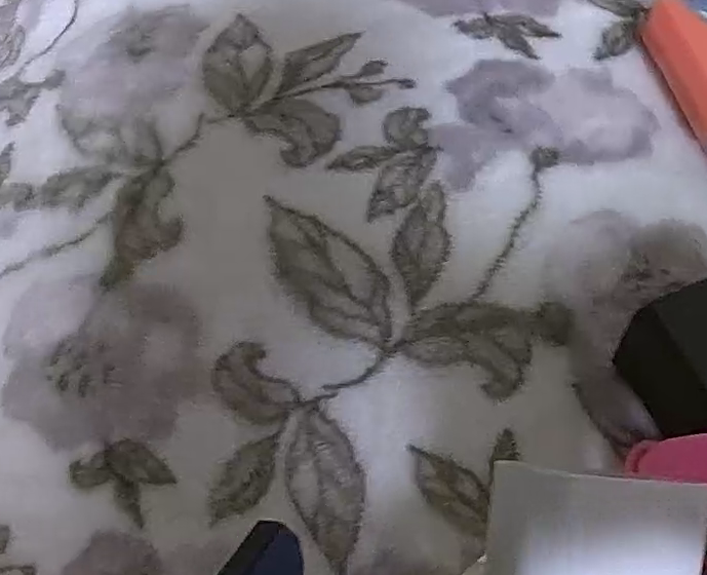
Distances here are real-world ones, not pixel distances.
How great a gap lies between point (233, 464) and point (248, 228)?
7.0 cm

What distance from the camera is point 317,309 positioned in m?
0.181

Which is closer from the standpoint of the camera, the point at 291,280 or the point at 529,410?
the point at 529,410

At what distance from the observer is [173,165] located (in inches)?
8.14

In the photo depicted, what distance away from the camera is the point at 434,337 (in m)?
0.174

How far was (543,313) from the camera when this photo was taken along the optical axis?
17.3 cm

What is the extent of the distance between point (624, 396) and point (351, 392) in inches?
2.99

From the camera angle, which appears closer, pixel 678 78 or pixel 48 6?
pixel 678 78

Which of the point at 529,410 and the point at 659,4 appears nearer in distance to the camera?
the point at 529,410

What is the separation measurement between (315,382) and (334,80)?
0.345ft

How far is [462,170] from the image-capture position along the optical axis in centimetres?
19.4

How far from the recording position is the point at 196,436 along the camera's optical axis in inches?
6.72

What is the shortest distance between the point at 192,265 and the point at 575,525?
13.6cm

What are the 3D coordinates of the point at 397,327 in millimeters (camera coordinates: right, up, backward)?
(12, -11, -176)

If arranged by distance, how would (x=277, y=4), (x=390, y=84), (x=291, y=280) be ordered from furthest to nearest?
(x=277, y=4), (x=390, y=84), (x=291, y=280)

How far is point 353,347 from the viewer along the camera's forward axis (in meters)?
0.175

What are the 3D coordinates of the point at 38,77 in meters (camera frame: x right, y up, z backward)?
(-0.139, 0.089, -0.235)

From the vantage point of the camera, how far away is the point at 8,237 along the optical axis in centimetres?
20.5

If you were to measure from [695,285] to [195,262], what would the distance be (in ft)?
0.471

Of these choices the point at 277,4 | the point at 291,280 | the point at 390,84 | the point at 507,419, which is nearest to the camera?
the point at 507,419

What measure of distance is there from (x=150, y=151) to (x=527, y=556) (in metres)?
0.178

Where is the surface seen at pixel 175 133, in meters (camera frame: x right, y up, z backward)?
(-0.064, 0.053, -0.212)

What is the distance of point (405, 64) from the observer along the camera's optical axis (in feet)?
0.702
